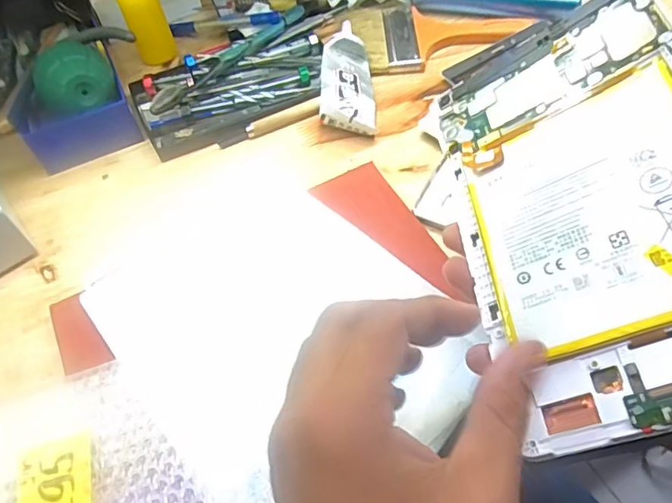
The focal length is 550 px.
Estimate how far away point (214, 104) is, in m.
0.451
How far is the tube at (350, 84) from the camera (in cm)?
46.4
